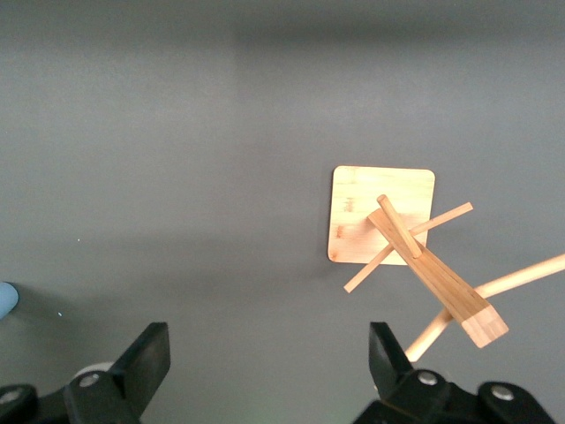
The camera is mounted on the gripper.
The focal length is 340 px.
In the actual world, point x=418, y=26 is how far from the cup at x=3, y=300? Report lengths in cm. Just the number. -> 80.5
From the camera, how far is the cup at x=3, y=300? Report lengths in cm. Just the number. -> 57.6
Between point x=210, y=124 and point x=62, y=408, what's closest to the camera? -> point x=62, y=408
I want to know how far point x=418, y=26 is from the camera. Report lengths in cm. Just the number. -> 50.9
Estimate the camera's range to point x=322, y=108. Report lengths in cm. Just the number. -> 53.7
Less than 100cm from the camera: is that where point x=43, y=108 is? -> Yep
